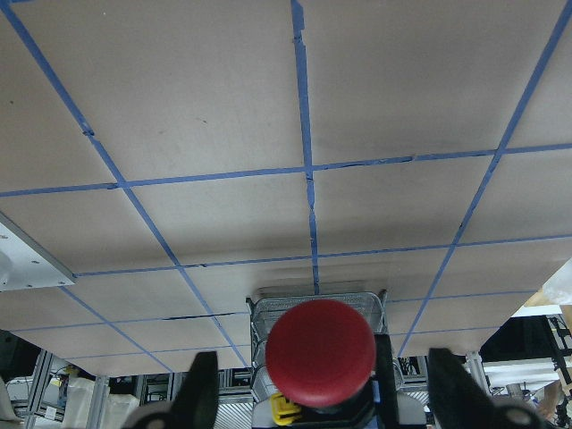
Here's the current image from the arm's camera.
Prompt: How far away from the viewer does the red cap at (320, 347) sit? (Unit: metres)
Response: Somewhere near 0.142 m.

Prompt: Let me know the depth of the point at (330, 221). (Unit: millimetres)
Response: Roughly 633 mm.

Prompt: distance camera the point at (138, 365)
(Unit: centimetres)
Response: Close to 124.3 cm.

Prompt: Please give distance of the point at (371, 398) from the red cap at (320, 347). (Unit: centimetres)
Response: I get 10.3 cm.

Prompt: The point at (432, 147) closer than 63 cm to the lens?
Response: Yes

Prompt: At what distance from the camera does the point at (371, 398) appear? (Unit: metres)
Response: Its depth is about 0.223 m.

